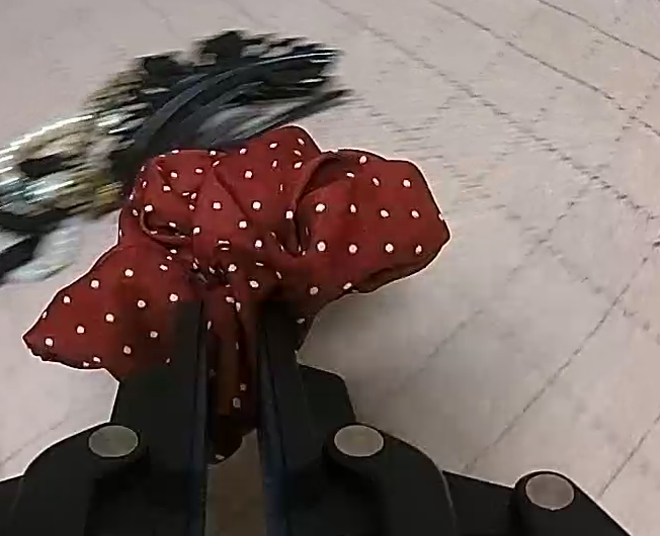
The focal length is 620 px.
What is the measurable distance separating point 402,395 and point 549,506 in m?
0.112

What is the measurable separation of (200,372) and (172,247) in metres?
0.039

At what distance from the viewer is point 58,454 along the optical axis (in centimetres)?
7.4

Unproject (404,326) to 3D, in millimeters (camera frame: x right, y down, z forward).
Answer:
(24, 19, 197)

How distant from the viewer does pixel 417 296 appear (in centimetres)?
20.2

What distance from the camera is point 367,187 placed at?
125 mm

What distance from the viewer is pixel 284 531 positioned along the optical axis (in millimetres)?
73

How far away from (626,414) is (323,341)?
98 mm

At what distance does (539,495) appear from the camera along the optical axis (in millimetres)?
76

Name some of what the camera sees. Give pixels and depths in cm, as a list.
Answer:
- red polka-dot scrunchie (253, 239): 11.9 cm

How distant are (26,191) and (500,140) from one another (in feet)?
0.651

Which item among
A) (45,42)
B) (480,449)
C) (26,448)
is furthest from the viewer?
(45,42)

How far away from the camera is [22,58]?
1.134 ft

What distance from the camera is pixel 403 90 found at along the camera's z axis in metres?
0.253

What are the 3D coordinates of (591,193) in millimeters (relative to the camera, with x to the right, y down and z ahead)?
(93, -23, 206)

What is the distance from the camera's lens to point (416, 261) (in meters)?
0.125

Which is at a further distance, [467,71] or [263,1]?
[263,1]

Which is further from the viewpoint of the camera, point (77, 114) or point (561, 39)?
point (77, 114)
